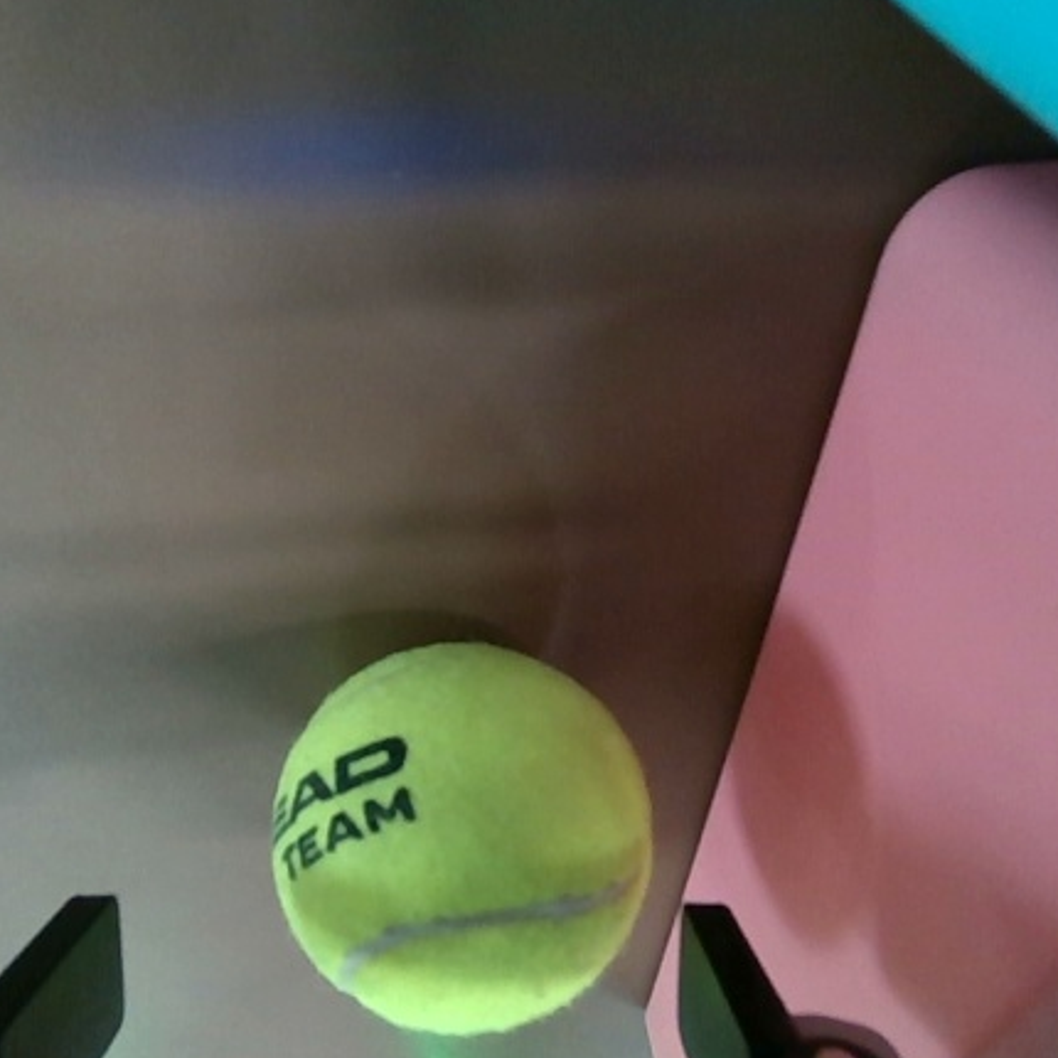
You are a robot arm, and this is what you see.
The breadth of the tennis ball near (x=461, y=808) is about six centimetres.
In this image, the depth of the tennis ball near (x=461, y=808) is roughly fourteen centimetres.
